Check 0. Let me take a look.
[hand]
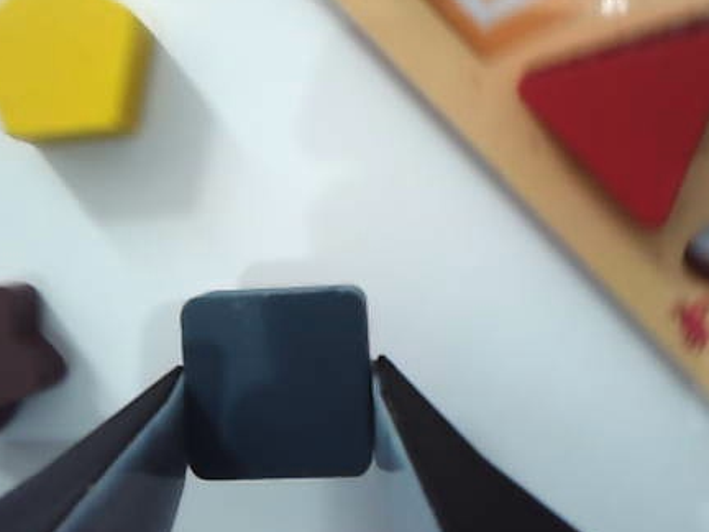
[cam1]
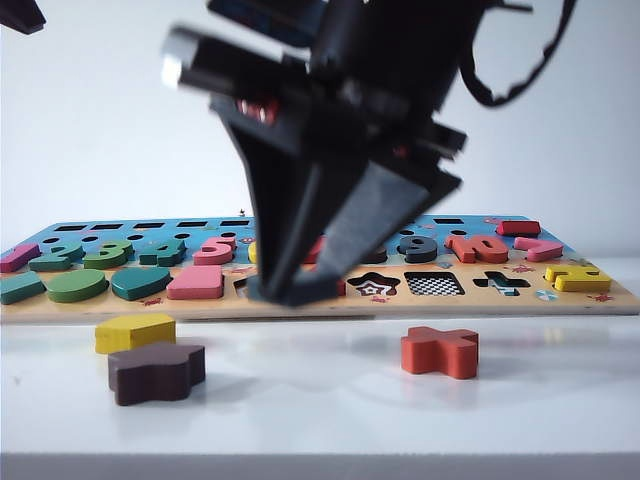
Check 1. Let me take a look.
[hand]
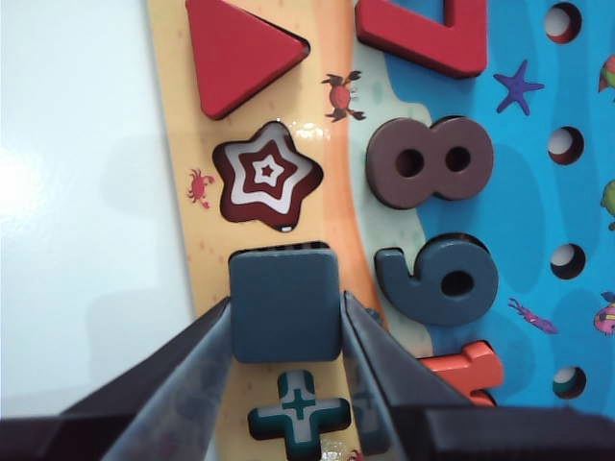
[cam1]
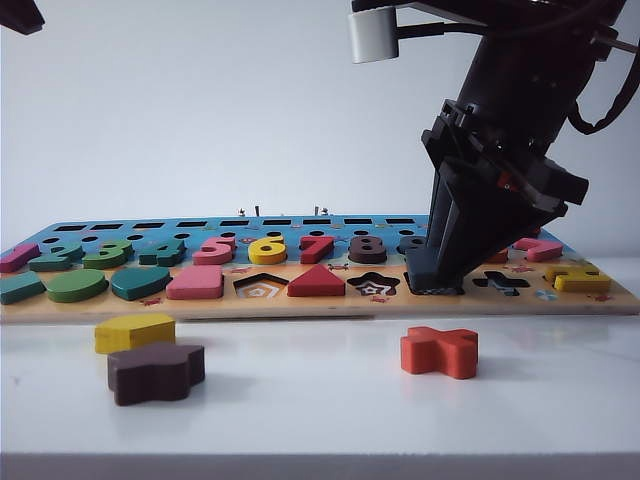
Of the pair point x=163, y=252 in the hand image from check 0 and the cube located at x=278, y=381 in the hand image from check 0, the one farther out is point x=163, y=252 in the hand image from check 0.
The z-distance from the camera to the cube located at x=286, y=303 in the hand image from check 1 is 12.1 cm.
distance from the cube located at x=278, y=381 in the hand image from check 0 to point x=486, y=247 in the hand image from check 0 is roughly 5.3 cm
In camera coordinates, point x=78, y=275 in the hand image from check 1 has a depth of 13.1 cm.
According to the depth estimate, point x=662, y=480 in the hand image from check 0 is 15.2 cm from the camera.
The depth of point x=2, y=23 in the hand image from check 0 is 14.1 cm.
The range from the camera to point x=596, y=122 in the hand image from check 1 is 13.8 cm.
